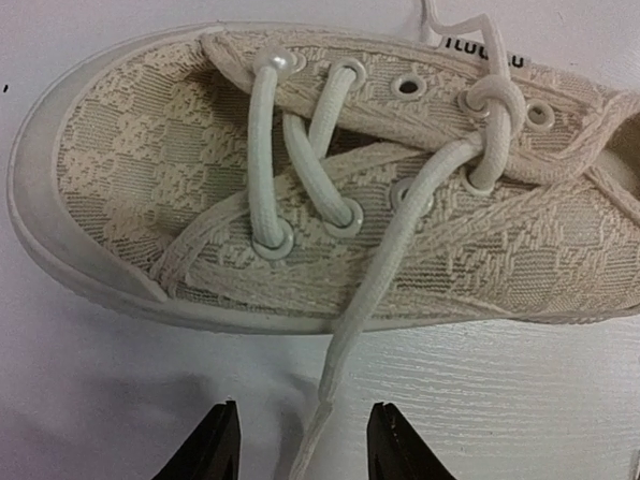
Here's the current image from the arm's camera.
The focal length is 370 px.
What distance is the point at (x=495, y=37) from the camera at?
7.7 centimetres
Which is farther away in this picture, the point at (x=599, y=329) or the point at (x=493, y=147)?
the point at (x=599, y=329)
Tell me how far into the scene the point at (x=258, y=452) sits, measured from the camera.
11.7 centimetres
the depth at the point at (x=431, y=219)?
7.3 centimetres
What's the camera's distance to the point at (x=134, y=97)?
8.5 centimetres
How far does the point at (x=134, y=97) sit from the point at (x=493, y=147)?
9.0 centimetres
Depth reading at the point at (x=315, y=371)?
12.3 centimetres
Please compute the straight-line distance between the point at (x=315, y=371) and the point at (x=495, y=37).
11.8 centimetres
